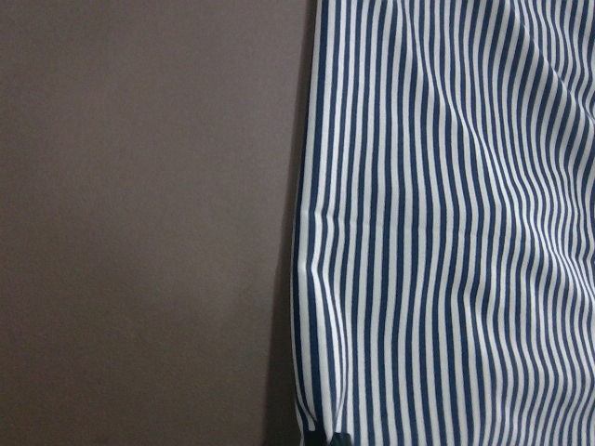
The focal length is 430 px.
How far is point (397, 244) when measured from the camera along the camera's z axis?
19.4 centimetres

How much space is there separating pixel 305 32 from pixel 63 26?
97 mm

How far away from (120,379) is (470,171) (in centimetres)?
17.9

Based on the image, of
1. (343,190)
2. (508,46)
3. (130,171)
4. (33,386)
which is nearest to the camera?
(33,386)

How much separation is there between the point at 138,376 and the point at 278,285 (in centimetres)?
5.8

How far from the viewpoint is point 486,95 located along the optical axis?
0.761 feet

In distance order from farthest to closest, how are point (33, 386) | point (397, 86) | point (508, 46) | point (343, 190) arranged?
point (508, 46) > point (397, 86) > point (343, 190) > point (33, 386)

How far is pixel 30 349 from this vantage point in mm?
136

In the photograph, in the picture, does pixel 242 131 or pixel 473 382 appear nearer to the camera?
pixel 242 131

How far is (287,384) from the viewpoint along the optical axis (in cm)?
16.4

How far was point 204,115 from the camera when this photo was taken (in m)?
0.17

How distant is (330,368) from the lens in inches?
6.35

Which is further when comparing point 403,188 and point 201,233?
point 403,188

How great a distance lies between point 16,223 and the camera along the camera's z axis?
0.14 metres

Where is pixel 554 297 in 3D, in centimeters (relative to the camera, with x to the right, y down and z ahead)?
(13.1, 3.7, 22.1)

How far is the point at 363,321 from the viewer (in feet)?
0.59

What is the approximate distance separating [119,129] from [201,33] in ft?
0.17

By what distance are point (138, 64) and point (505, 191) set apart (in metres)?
0.18

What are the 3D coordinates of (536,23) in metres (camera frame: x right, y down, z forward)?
(0.141, -0.119, 0.254)

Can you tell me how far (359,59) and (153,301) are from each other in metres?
0.14

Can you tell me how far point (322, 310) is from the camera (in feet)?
0.55

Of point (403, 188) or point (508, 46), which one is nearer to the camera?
point (403, 188)

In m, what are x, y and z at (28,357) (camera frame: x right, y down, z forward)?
(-0.085, 0.041, 0.135)
